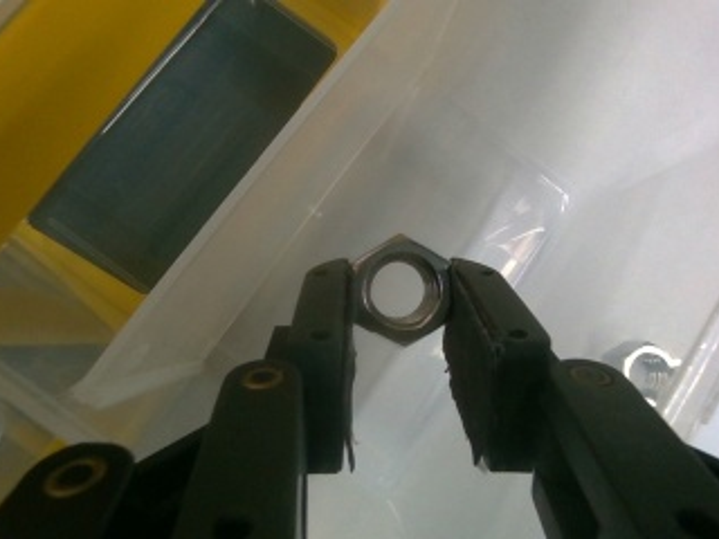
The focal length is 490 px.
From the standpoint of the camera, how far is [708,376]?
0.590ft

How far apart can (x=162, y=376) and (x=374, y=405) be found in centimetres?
7.0

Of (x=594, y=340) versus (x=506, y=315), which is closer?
(x=506, y=315)

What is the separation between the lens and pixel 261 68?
0.550 feet

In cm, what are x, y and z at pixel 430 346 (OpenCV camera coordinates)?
(2.5, 2.7, 17.3)

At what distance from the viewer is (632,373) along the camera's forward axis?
17.3 centimetres

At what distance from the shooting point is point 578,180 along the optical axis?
0.607 feet

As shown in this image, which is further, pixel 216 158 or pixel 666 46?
pixel 666 46

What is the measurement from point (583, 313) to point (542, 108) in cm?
7.9

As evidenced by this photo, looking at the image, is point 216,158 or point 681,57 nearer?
point 216,158

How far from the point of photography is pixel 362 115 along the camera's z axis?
18.0 cm

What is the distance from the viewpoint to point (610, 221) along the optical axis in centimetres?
18.4

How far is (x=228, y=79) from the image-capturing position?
16.7 cm

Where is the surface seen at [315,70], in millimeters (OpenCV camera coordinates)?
(-15, -69, 168)

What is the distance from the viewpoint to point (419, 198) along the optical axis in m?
0.179

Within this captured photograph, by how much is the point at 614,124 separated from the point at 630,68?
25 millimetres

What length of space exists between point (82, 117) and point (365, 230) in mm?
120

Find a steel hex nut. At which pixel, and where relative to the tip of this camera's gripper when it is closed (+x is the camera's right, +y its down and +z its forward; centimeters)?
(398,295), offset (0.6, 0.2, 6.4)
